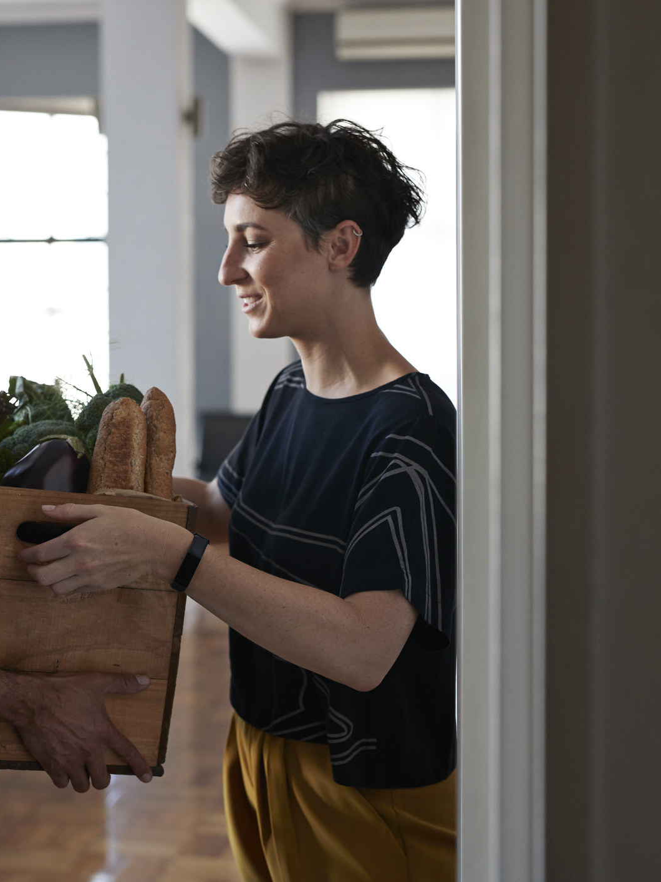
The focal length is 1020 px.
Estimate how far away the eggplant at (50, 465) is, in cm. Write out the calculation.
Edge pixels: (2, 476), (86, 485)
True span ~ 10.0 cm
Apparent span = sqrt((86 - 2)**2 + (485 - 476)**2) = 84 px
Depth = focal length * true span / apparent span = 1020 * 10.0 / 84 = 121.4 cm
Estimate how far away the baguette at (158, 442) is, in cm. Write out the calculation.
Edge pixels: (157, 387), (162, 497)
True span ~ 13.7 cm
Apparent span = sqrt((162 - 157)**2 + (497 - 387)**2) = 110 px
Depth = focal length * true span / apparent span = 1020 * 13.7 / 110 = 127.0 cm
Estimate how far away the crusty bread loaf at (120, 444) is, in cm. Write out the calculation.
Edge pixels: (123, 397), (115, 489)
True span ~ 11.1 cm
Apparent span = sqrt((123 - 115)**2 + (489 - 397)**2) = 92 px
Depth = focal length * true span / apparent span = 1020 * 11.1 / 92 = 123.1 cm
